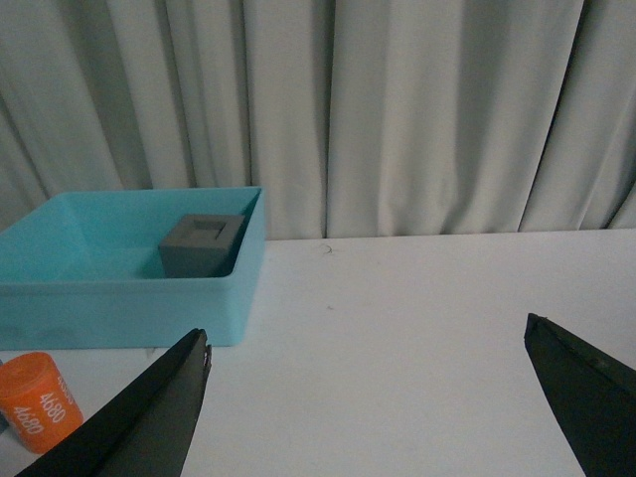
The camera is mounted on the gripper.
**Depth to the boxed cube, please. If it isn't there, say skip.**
~48.3 centimetres

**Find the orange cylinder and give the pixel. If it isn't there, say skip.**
(35, 397)

